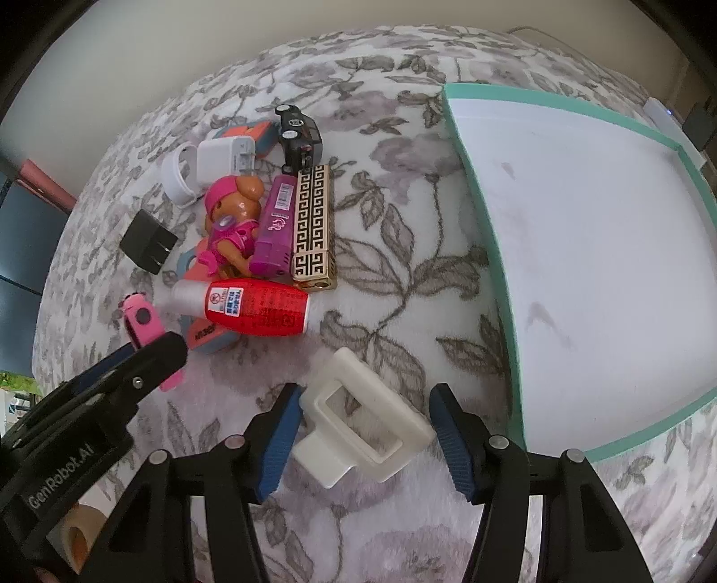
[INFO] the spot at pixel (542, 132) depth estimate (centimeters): 14.2
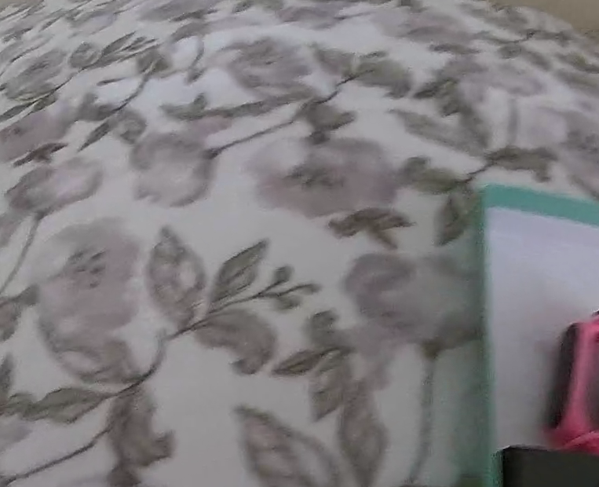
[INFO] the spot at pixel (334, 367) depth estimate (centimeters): 18.5
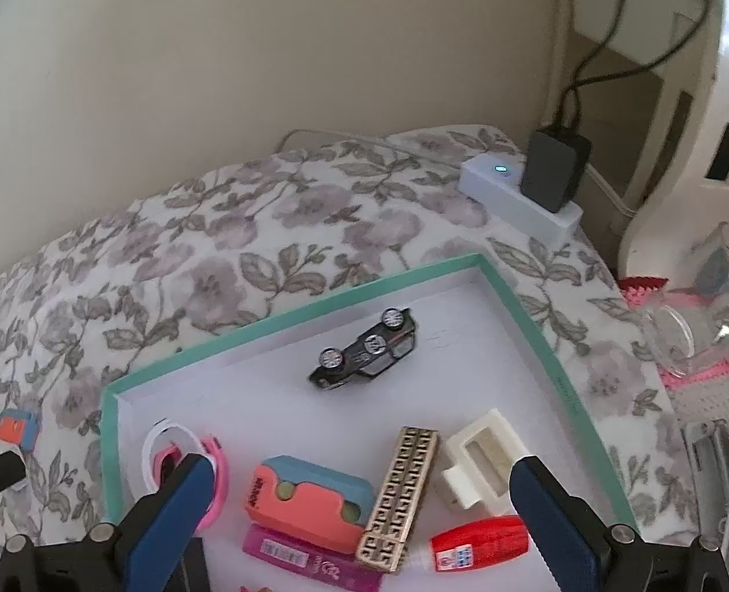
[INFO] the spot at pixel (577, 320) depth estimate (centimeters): 23.9
